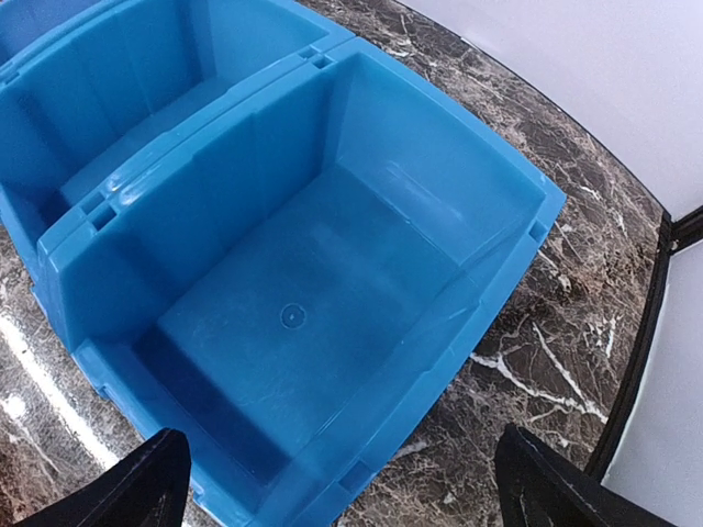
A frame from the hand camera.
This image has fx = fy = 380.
(1) How far do you reckon the surface at (134, 513) is from the surface at (635, 275)?
Solution: 428 millimeters
(2) Looking at this photo, what's the depth of the surface at (78, 103)?
Solution: 213 millimeters
(3) The surface at (312, 336) vs the surface at (509, 192): how much deeper into the scene is the first?
Solution: 50 millimeters
(4) Pick the farther one: the surface at (134, 513) or the surface at (635, 275).
Solution: The surface at (635, 275)
